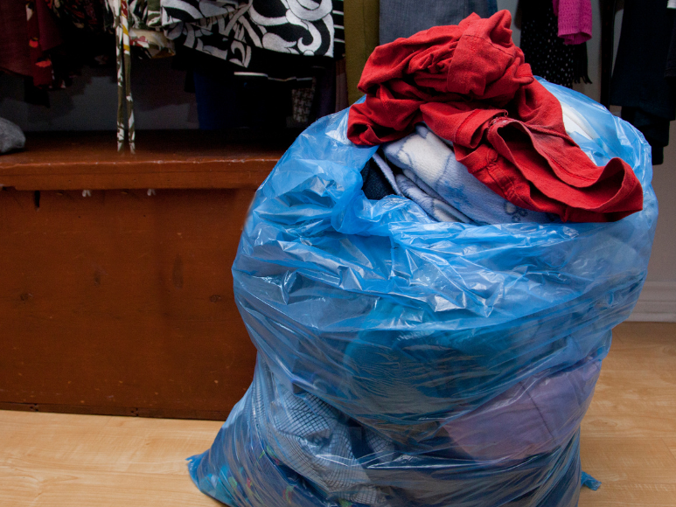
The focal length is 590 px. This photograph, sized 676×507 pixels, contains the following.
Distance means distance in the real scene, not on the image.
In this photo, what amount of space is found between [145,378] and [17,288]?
0.85 feet

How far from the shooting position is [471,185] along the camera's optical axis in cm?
63

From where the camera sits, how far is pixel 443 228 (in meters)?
0.61

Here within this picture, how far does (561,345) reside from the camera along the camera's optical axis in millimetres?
594

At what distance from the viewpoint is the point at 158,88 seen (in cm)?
146

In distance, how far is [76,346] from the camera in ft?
3.45

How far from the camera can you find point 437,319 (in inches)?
21.9

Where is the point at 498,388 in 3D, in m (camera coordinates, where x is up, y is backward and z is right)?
(-0.14, -0.57, 0.16)

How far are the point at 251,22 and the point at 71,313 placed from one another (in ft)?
1.86

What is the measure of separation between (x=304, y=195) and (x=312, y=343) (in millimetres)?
164

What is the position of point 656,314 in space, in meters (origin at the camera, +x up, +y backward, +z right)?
(-0.15, -1.36, 0.77)

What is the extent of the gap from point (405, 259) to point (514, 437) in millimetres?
220

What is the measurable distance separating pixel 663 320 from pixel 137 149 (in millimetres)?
1225

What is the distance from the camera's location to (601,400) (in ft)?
3.32

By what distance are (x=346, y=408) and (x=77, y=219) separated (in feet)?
1.96

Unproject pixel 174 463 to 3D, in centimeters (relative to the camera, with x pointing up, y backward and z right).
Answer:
(-32, -92, -25)

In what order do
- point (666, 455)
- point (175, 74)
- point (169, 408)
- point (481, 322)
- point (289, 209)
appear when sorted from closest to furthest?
point (481, 322), point (289, 209), point (666, 455), point (169, 408), point (175, 74)

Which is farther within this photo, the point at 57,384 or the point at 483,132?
the point at 57,384

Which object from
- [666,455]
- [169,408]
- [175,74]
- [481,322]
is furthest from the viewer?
[175,74]

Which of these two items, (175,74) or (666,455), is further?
(175,74)

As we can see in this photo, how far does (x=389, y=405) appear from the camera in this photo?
602 mm

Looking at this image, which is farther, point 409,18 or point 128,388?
point 128,388

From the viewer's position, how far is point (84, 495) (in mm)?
863
